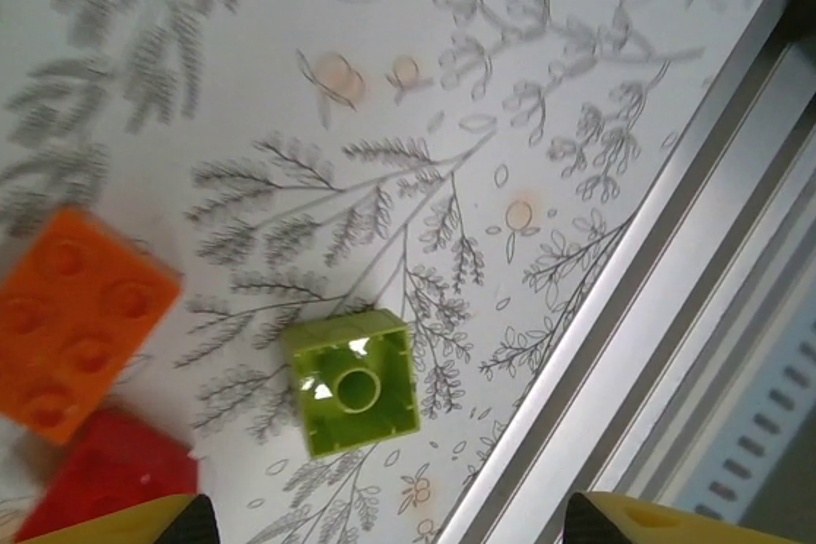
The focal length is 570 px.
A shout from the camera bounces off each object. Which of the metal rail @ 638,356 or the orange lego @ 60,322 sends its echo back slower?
the metal rail

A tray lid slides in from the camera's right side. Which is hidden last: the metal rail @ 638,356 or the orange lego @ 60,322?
the orange lego

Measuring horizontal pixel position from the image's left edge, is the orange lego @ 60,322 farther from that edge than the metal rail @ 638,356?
no

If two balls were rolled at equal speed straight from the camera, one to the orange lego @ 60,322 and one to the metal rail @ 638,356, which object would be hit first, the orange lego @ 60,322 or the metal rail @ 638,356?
the orange lego

